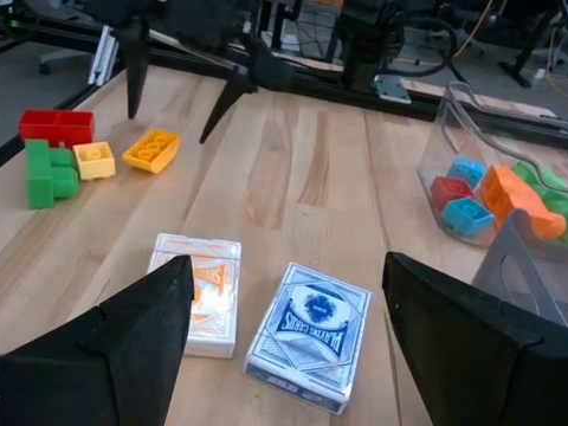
### Pick the nearer of the blue pack and the surface at (470, 152). Don't guess: give None if it isn't shown.
The blue pack.

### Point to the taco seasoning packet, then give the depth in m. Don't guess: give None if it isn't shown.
None

